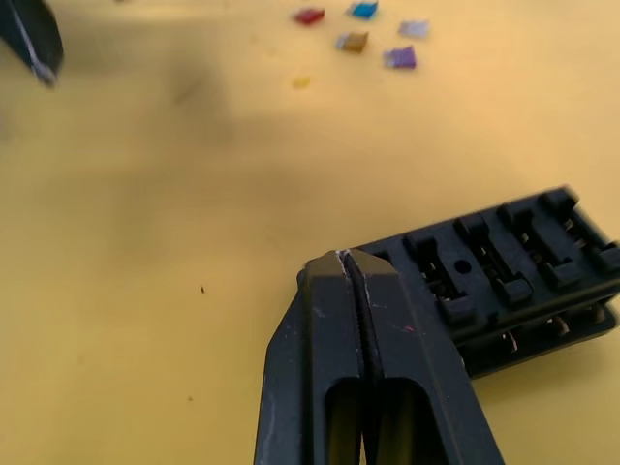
Input: nearer the camera? the surface at [558, 333] or the surface at [287, 321]
Output: the surface at [287, 321]
Input: Determine whether the surface at [509, 211] is positioned at a distance of less than 9cm from the camera. Reply YES or NO.
Output: NO
Input: Which of these is closer to the viewer: the surface at [216, 85] or the surface at [460, 369]?
Output: the surface at [460, 369]
Input: Say the depth of the surface at [604, 283]. Report lengths in centimeters.
Output: 10.9cm
Input: Compute the depth of the surface at [499, 244] in camera coordinates. Report lengths in centimeters.
Output: 11.9cm
Input: What's the straight distance from the surface at [460, 369] over to the surface at [499, 244] in centimeters?
Output: 7.0cm
Input: Distance, the surface at [558, 333] to the surface at [287, 321] in centimeters?
Output: 9.5cm
